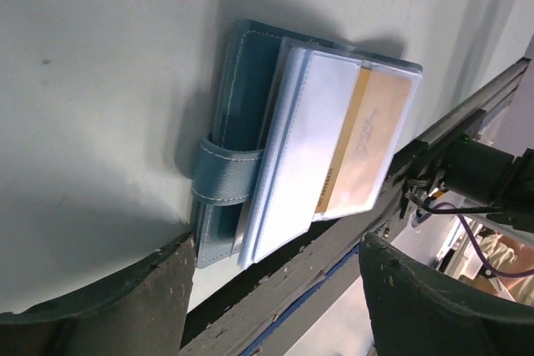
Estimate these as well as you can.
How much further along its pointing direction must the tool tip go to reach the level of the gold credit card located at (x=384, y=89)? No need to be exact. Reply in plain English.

90 millimeters along the approach axis.

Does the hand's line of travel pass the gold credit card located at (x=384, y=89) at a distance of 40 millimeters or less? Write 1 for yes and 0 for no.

0

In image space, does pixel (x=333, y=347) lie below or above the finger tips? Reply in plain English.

Pixel (x=333, y=347) appears below the finger tips in the photo.

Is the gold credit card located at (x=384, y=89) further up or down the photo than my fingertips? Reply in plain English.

The gold credit card located at (x=384, y=89) is further up in the photo.

